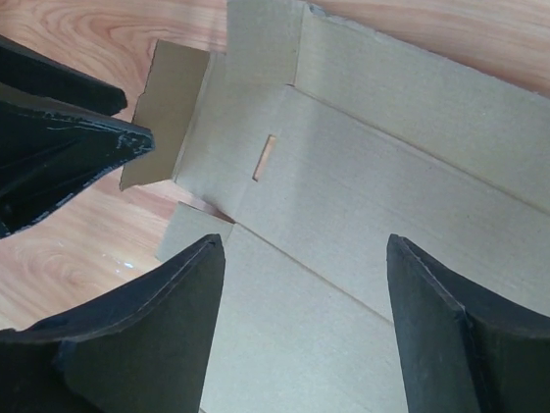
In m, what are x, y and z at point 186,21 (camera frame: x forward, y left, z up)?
(0.268, 0.056, 0.118)

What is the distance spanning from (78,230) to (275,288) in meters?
0.183

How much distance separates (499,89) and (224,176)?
164mm

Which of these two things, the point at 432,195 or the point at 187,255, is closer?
the point at 187,255

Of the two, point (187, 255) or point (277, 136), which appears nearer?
point (187, 255)

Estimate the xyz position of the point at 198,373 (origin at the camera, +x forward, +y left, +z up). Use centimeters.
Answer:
(11.8, 2.1, -4.6)

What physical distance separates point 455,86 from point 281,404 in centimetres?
21.6

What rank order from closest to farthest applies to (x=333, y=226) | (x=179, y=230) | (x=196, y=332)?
(x=196, y=332) < (x=333, y=226) < (x=179, y=230)

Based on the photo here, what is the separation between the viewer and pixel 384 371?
23.3 cm

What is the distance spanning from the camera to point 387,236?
0.222m

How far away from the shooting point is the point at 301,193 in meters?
0.244

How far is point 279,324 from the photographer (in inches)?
10.38

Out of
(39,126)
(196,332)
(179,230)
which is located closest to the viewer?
(196,332)

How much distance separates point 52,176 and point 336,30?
0.159 metres

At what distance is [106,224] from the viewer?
0.331 metres

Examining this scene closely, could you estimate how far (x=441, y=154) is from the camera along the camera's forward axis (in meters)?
0.202

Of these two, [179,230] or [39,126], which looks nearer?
[39,126]

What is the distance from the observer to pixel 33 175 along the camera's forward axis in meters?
0.191

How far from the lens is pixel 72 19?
1.052 feet

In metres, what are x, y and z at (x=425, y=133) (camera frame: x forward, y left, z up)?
(0.205, -0.075, 0.036)

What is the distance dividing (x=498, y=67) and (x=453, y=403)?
162 mm

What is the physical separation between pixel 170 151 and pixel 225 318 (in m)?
0.116

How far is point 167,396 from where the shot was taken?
9.3cm
